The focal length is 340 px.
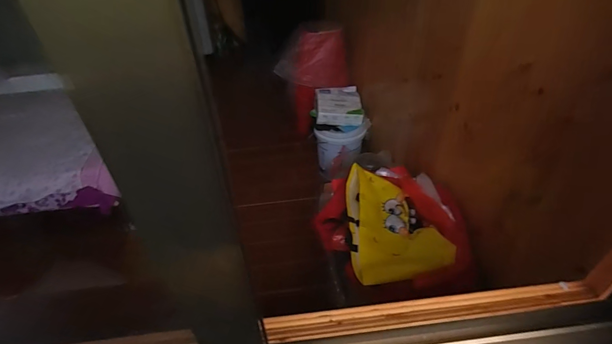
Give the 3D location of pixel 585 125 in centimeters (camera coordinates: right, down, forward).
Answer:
(54.6, -9.2, 69.1)

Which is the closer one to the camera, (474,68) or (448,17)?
(474,68)

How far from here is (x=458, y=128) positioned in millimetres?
1150

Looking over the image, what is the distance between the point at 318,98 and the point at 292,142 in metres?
0.440

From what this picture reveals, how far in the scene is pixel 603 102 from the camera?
641mm

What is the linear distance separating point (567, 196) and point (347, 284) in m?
0.601

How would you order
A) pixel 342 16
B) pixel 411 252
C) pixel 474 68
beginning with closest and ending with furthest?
1. pixel 474 68
2. pixel 411 252
3. pixel 342 16

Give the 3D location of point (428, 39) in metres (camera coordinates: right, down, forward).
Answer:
(0.467, -0.507, 1.319)

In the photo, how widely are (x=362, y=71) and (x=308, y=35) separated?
1.383ft

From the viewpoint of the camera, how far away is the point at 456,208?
3.991 ft

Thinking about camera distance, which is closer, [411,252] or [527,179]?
[527,179]

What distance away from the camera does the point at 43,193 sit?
1.828 meters

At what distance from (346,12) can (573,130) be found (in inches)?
72.78

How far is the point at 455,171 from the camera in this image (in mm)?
1198

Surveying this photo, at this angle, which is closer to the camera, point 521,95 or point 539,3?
point 539,3

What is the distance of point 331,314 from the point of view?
410mm

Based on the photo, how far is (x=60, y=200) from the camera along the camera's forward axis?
5.689 feet

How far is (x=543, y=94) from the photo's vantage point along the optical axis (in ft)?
2.603

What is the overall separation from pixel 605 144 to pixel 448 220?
21.13 inches

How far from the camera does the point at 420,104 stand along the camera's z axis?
1.486 m

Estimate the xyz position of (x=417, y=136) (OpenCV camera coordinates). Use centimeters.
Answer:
(50.9, -16.3, 158.5)

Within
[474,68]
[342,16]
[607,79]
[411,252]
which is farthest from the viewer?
[342,16]

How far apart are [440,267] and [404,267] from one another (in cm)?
11.5
